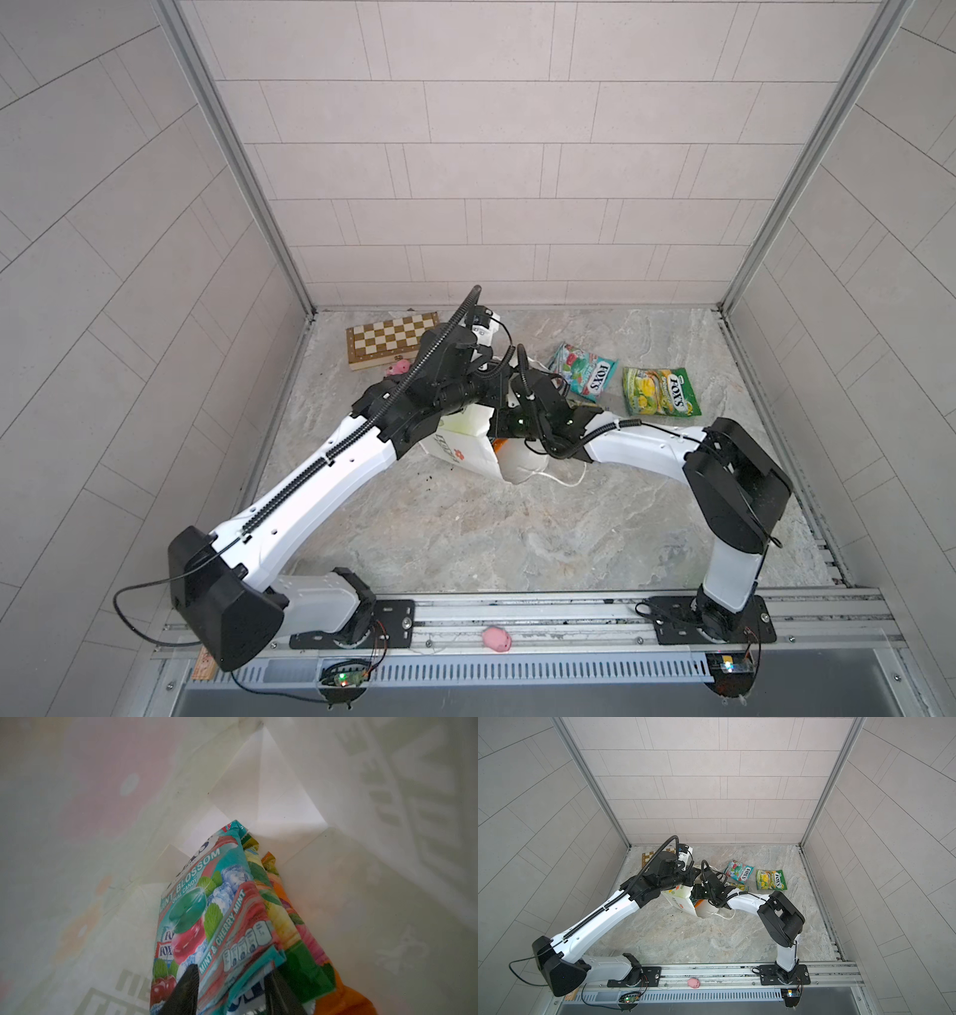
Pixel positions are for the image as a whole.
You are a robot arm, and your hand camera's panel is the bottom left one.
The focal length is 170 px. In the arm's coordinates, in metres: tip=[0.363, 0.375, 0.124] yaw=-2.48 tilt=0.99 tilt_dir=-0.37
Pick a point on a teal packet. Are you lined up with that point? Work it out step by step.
Teal packet: pixel (204, 913)
Going straight down, the gripper lands at: (236, 971)
Error right in the picture ≈ -0.037 m
Error up in the picture ≈ 0.037 m
Picture right, in the arm's axes = (cos(yaw), sin(yaw)) = (cos(-2.48), sin(-2.48)) = (-0.789, -0.614)
Picture up, in the arm's axes = (-sin(yaw), cos(yaw)) = (0.614, -0.789)
Move = error right × picture right + error up × picture up = -0.037 × (-0.789, -0.614) + 0.037 × (0.614, -0.789) = (0.052, -0.006) m
New position = tip + move = (0.363, 0.375) + (0.052, -0.006) = (0.415, 0.369) m
Length of the move = √(0.052² + (-0.006)²) = 0.052 m
Lined up (within 0.02 m)? 0.052 ≥ 0.02, so no
